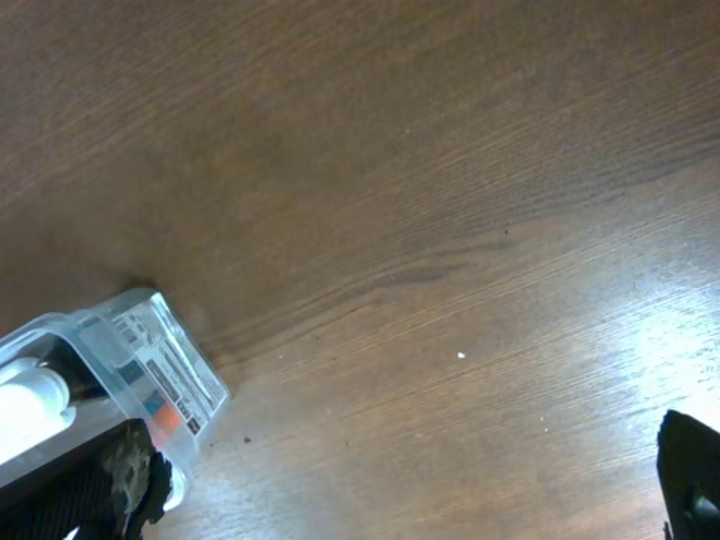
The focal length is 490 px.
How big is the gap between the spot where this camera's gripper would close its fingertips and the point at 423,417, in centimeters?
28.0

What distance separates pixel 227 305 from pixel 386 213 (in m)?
0.134

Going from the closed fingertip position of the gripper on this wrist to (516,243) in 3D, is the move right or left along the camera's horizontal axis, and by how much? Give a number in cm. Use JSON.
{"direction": "right", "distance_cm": 9.8}

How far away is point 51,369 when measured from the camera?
278mm

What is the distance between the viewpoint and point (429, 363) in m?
0.348

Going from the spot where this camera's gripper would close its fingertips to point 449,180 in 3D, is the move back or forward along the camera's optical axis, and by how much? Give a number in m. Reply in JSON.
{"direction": "forward", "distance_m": 0.215}

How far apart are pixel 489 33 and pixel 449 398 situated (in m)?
0.245

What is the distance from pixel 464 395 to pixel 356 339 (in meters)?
0.089

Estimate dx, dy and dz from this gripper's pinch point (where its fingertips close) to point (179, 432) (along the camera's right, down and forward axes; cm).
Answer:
(-11.4, 6.4, 20.7)

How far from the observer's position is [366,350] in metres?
0.352

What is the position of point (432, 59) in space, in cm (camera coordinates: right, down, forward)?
(4.4, -12.8, 29.2)

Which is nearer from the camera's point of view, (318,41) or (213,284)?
(318,41)

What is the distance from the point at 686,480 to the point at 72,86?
15.11 inches

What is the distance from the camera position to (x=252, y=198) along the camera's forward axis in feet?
1.093

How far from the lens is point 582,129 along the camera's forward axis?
29.0 cm

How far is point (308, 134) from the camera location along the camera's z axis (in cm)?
31.6

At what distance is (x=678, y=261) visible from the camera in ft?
0.993

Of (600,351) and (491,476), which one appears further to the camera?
(491,476)

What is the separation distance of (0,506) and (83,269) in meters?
0.339

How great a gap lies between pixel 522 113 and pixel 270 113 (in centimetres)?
15.8

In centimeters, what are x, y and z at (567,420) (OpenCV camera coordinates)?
(15.1, 10.9, 34.4)

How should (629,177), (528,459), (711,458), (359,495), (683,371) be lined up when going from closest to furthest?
(711,458) → (629,177) → (683,371) → (528,459) → (359,495)

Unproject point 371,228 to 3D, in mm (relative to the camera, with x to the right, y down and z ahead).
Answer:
(8, -28, 327)

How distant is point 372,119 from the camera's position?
30.7cm

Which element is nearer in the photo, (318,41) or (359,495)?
(318,41)

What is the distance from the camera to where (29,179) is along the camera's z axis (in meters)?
0.353

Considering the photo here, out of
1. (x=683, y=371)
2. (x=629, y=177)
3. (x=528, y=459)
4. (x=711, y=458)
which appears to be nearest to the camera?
(x=711, y=458)
